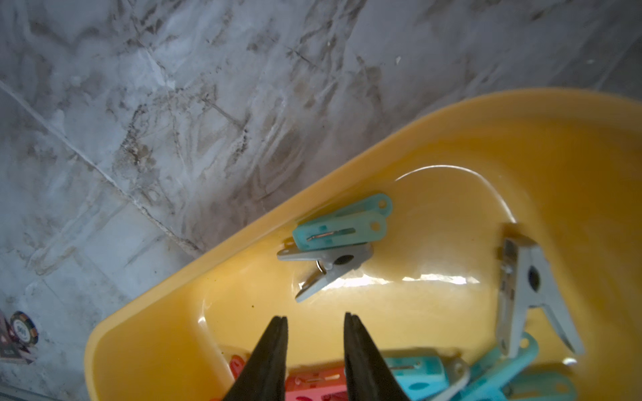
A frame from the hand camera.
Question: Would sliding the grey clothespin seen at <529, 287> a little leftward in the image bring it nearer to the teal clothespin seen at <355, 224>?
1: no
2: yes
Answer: 2

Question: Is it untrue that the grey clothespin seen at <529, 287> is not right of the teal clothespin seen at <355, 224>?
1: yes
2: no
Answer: 1

